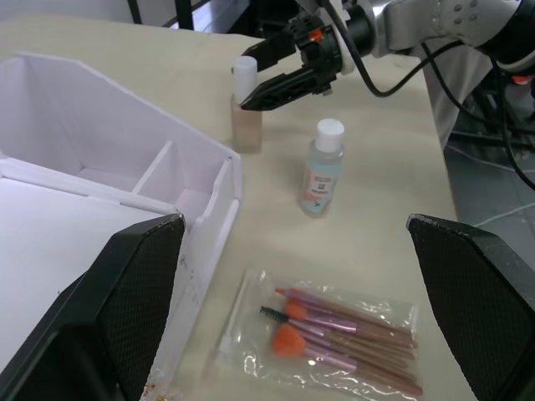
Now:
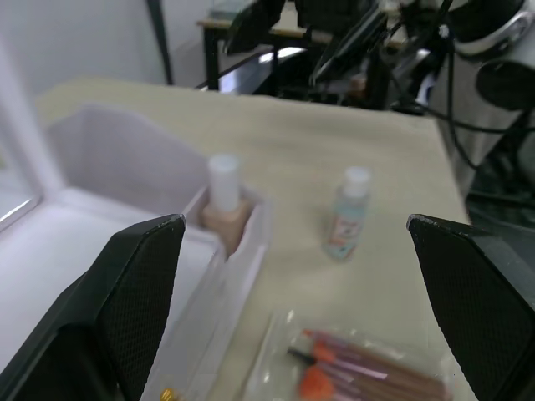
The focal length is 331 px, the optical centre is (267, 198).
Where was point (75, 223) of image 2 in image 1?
[17, 197]
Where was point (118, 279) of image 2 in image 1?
on the gripper
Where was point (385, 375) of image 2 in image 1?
[355, 328]
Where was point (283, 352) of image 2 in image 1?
[256, 311]
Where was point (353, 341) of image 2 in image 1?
[324, 297]
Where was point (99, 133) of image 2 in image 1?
[42, 87]
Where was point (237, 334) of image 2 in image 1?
[210, 295]
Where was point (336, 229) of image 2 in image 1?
[310, 184]
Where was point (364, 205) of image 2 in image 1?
[337, 159]
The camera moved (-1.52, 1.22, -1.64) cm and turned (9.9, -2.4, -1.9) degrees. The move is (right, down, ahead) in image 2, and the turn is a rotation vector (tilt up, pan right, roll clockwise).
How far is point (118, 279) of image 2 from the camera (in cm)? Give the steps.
Same point in image 1: it moves with the camera, so can't triangulate
Depth by eye: about 6.1 cm
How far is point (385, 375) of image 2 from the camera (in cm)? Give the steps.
Same point in image 1: (355, 328)
Lens distortion: small
Without the rotation = (355, 328) rotated by (-9.9, 2.4, 1.9) degrees = (373, 405)
Disparity in y = 405 - 375 = 30 px
Pixels from centre = 405 - 198 = 207 px
Depth = (focal length * move down - pixels from centre * move ahead) / disparity = (331 * 1.22 - 207 * (-1.64)) / 30 = (403.82 - (-339.48)) / 30 = 743.3 / 30 = 24.8 cm
